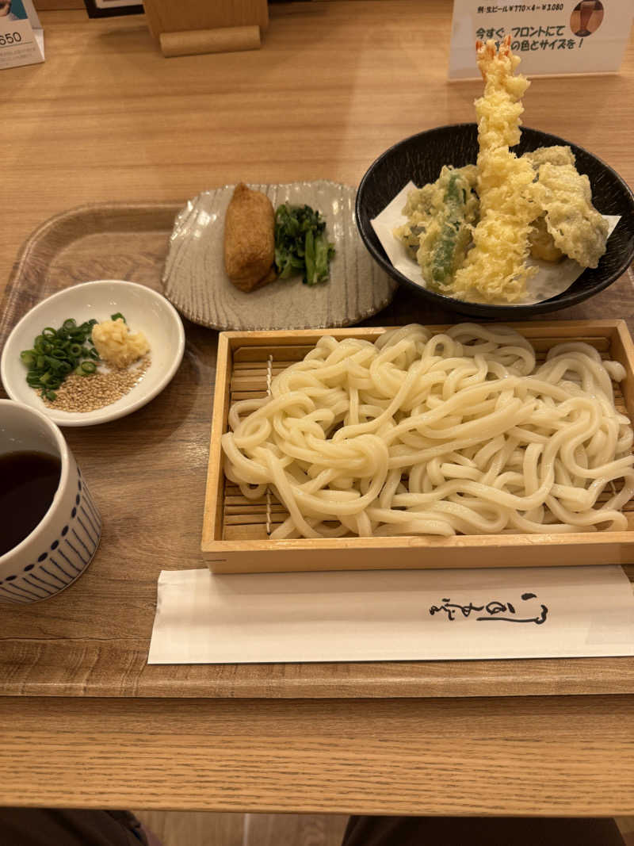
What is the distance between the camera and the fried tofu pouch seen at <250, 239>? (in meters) About 0.534 meters from the camera.
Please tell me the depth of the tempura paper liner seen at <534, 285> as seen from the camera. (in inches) It's roughly 19.8 inches from the lens.
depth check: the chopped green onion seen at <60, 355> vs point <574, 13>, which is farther Point <574, 13> is the farther one.
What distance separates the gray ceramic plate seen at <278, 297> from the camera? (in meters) It's roughly 0.537 meters from the lens.
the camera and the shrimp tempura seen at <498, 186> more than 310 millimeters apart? yes
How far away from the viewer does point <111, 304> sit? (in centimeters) The camera is 54.1 centimeters from point <111, 304>.
